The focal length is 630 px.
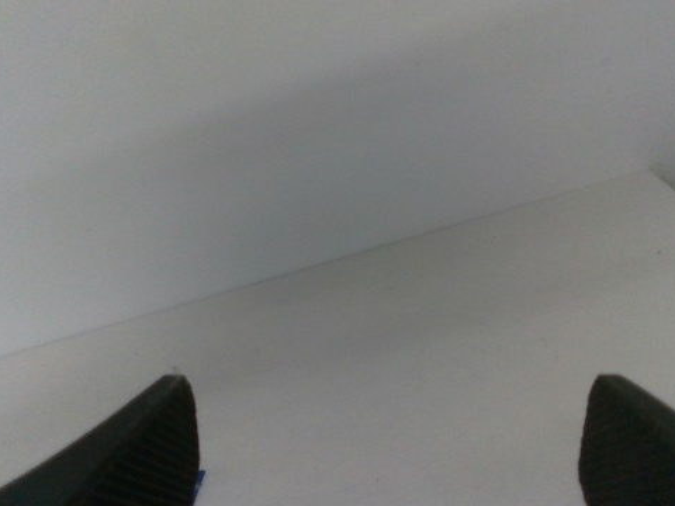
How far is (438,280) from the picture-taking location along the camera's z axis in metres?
0.565

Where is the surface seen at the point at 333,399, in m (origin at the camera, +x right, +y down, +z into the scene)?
(-0.003, 0.107, 0.461)

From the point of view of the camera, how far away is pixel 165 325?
2.211 ft

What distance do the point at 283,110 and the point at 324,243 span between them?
0.482ft

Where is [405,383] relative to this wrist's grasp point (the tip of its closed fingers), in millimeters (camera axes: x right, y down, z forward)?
(39, 60, 331)

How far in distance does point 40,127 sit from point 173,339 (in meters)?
0.237

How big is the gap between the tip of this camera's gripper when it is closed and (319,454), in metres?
0.311

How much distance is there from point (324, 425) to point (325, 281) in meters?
0.220

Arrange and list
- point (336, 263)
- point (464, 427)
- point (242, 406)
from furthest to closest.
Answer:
1. point (336, 263)
2. point (242, 406)
3. point (464, 427)

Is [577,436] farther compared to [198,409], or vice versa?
[198,409]

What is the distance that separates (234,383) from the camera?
1.727ft

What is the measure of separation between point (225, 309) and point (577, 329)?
1.175ft

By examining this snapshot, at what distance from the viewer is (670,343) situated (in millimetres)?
397

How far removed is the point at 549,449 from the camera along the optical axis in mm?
355

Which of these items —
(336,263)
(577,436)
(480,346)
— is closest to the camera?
(577,436)

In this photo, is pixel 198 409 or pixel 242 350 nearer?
pixel 198 409

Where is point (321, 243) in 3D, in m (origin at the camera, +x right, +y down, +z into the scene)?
(-0.017, -0.010, 0.664)

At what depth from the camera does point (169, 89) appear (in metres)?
0.583

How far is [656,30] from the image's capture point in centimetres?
55.4

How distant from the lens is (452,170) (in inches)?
24.46

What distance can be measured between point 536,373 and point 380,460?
11.7 cm

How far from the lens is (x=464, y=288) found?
21.15 inches

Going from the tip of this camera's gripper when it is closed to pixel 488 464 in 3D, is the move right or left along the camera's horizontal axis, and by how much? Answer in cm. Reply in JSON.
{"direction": "right", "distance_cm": 7.7}

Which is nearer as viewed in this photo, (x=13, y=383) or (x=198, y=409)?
(x=198, y=409)

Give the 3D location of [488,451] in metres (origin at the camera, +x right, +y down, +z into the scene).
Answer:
(0.088, 0.115, 0.368)

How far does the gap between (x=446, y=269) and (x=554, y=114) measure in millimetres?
178

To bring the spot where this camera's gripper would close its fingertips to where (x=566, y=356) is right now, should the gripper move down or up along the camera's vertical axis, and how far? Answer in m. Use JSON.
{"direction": "down", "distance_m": 0.036}
